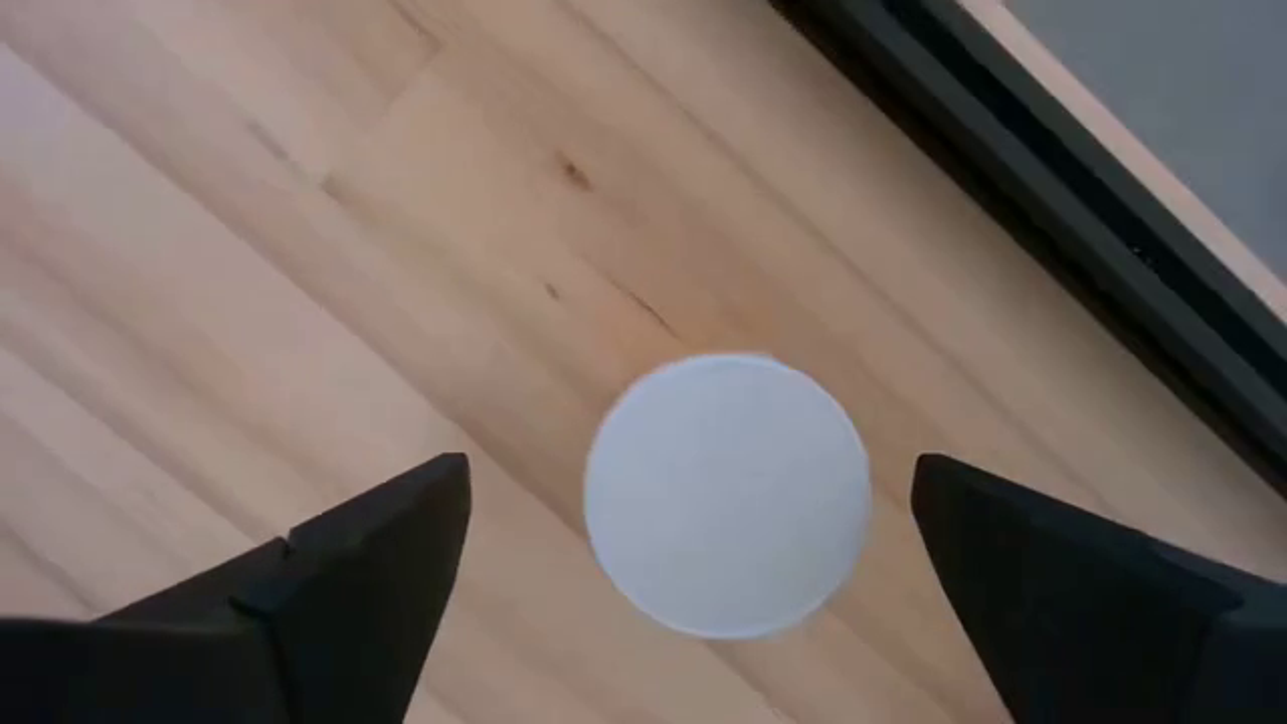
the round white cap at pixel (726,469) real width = 4.5 cm
